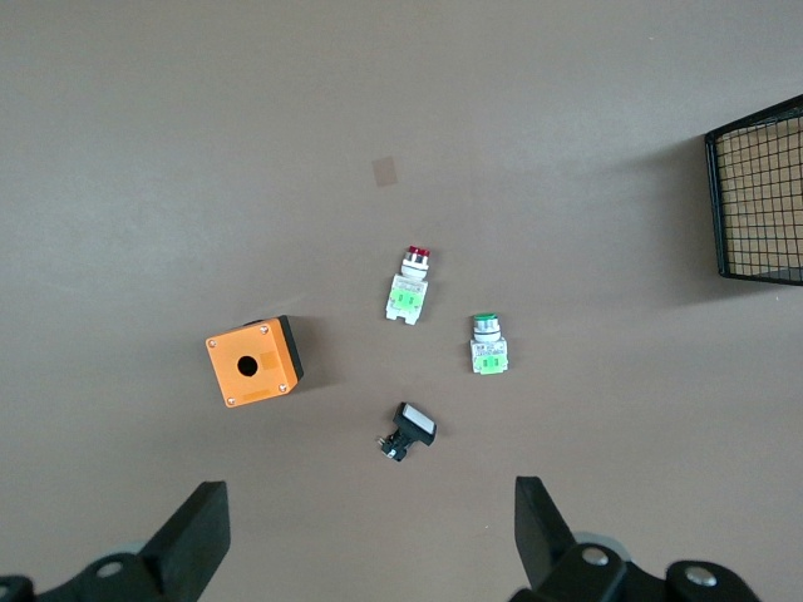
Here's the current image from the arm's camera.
Do you need to move left to be aligned with the orange box @ [255, 358]?
(1) No
(2) Yes
Answer:
2
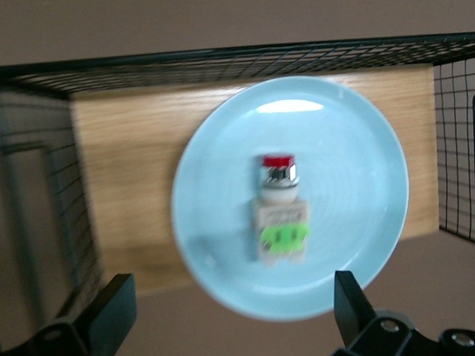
Do you need to move left to be aligned with the plate @ [351, 165]?
(1) Yes
(2) No
Answer:
2
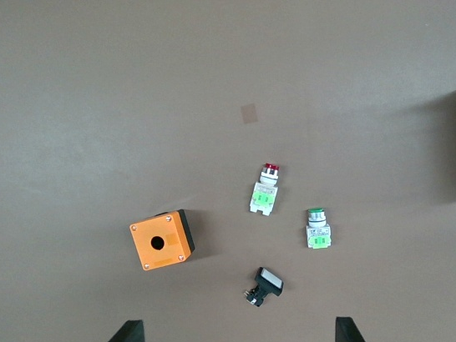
Do you need to move left to be aligned with the orange box @ [162, 237]?
(1) Yes
(2) No
Answer:
1
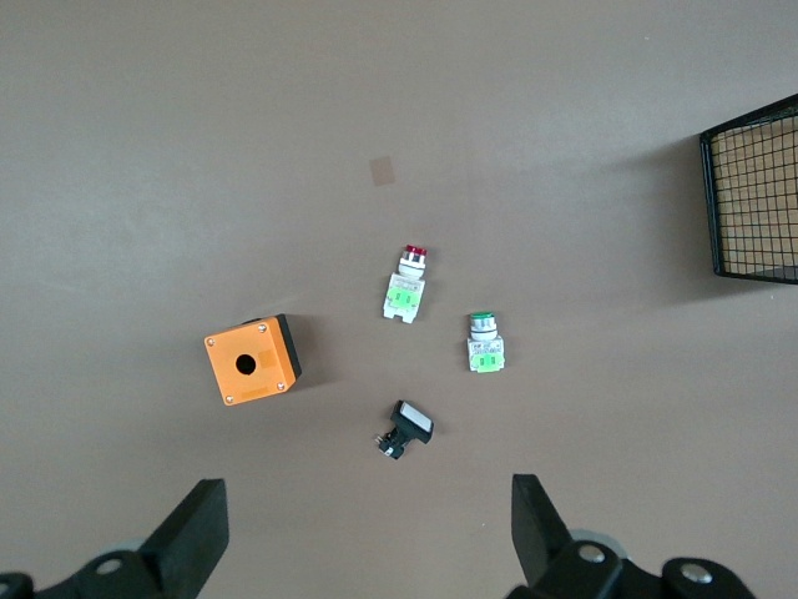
Do you need to move left to be aligned with the orange box @ [253, 355]?
(1) No
(2) Yes
Answer:
2
